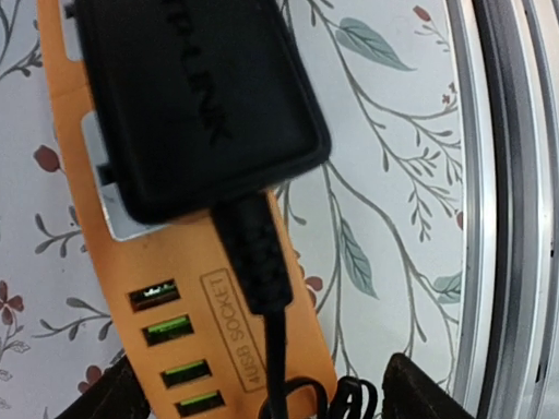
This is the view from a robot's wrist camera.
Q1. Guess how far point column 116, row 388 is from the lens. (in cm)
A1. 7.4 cm

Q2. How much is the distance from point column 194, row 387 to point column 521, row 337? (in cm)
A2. 14.5 cm

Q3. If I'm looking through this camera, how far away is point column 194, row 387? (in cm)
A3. 8.5 cm

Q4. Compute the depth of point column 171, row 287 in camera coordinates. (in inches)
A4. 3.4 in

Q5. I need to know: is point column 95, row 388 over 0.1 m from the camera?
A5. nope

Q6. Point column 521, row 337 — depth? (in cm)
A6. 14.1 cm

